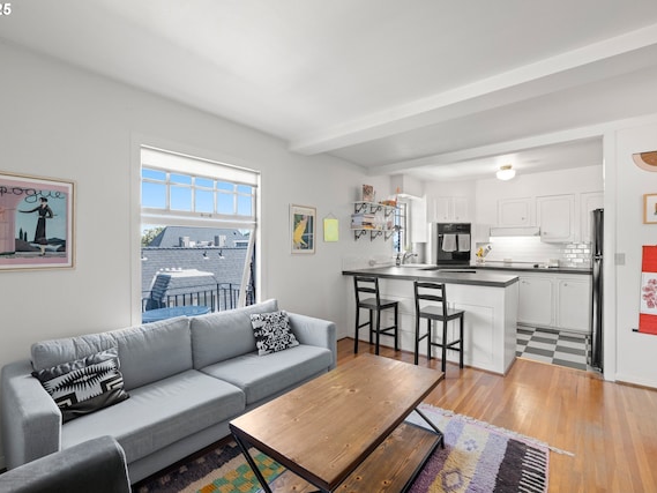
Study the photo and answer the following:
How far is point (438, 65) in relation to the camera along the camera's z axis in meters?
2.22

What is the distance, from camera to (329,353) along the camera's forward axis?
2.97 metres

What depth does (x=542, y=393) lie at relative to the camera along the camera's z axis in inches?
115

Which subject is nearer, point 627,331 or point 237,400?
point 237,400

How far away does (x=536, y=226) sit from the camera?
18.2 feet

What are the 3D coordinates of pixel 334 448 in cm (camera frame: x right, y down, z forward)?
(3, 89, 141)

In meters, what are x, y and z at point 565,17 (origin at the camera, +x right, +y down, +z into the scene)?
(1.30, -1.25, 1.74)

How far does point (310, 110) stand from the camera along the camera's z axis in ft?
9.80

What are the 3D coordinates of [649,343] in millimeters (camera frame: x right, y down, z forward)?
(3035, 917, 3013)

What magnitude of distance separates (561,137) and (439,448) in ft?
10.9

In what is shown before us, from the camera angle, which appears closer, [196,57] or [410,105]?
[196,57]

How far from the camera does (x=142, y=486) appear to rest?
71.2 inches

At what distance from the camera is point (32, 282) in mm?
2081

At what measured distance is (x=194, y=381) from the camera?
2.27 m

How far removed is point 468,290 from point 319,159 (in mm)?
2475

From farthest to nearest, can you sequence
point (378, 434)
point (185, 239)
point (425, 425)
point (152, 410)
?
point (185, 239) > point (425, 425) > point (152, 410) > point (378, 434)

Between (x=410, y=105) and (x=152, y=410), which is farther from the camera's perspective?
(x=410, y=105)

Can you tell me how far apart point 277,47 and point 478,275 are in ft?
11.0

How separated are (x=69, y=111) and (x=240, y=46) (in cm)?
131

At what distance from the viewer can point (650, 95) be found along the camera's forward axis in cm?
263

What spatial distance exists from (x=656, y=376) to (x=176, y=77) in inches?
195

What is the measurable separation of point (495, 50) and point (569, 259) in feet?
15.9

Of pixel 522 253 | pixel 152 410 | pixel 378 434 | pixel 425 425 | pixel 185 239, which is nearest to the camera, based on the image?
pixel 378 434
